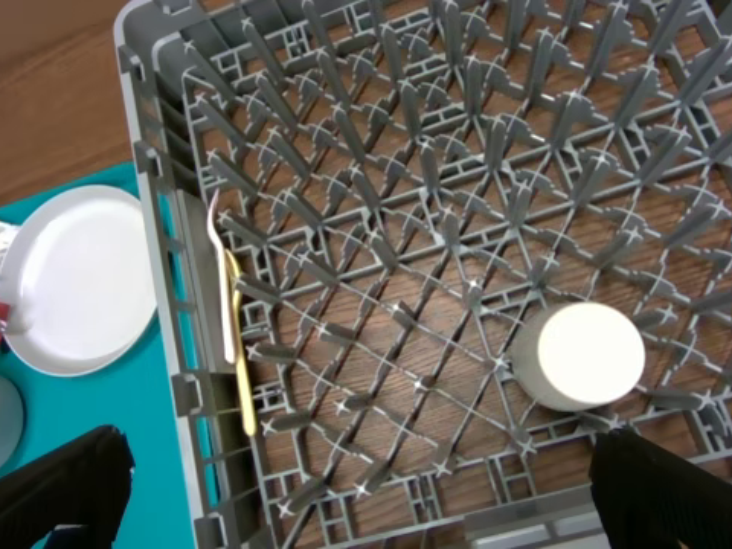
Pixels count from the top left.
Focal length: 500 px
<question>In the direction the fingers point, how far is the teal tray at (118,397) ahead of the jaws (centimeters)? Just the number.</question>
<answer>29.4</answer>
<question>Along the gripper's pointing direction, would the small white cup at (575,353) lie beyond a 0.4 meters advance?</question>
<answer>No.</answer>
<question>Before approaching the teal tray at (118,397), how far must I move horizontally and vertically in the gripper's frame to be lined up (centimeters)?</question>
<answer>22.6 to the left and 22.4 down</answer>
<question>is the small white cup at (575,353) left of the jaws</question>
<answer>No.</answer>
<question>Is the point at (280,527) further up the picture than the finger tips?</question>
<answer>No.</answer>
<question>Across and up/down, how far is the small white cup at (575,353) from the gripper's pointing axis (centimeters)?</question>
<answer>12.0 to the right and 8.6 down</answer>
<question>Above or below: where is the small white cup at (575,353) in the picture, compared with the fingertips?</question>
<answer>Above.</answer>
